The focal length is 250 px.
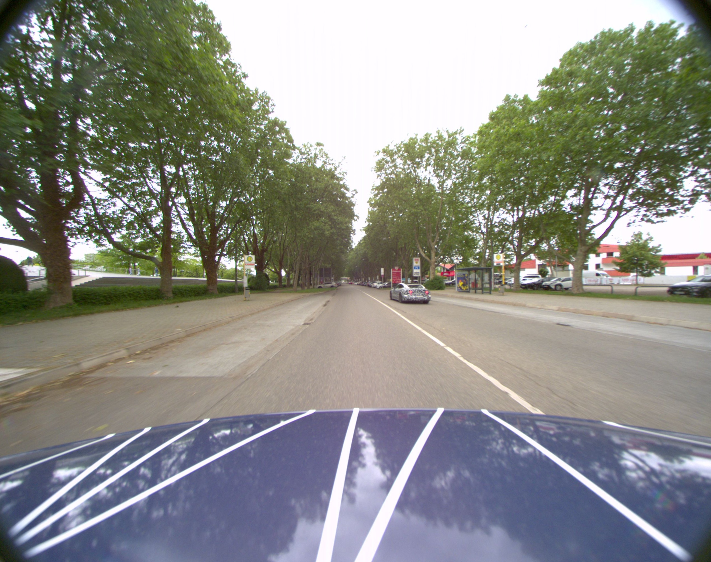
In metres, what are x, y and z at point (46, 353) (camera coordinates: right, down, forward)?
(-6.97, 1.55, 5.61)

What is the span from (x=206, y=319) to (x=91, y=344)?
3997 mm

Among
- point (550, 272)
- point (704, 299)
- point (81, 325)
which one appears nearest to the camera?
point (81, 325)

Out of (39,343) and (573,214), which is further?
(573,214)

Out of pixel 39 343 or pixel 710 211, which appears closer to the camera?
pixel 39 343

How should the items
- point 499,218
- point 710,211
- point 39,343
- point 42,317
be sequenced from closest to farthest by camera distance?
point 39,343, point 42,317, point 710,211, point 499,218

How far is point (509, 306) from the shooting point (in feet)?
46.6

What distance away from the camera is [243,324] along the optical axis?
33.8 feet

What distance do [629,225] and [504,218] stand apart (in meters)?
14.3

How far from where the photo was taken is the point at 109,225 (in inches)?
713

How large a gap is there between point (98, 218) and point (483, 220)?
38.9 meters

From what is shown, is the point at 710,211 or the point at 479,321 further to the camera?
the point at 710,211

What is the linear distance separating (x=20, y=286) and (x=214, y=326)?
33.8ft

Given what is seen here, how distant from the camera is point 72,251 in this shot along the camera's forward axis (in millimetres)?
11626

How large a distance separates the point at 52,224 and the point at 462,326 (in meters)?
17.9

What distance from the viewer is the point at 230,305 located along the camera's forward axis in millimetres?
16068

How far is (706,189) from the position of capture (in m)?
18.1

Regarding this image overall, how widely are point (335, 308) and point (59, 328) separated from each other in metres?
11.7

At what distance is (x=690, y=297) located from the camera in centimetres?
1482

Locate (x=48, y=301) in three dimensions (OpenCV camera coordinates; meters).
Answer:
(-13.87, 0.81, 11.22)

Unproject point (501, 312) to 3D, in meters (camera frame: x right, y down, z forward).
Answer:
(7.10, 1.40, 12.30)

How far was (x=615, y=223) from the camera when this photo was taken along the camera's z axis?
1980 cm

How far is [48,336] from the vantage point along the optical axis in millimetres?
7380
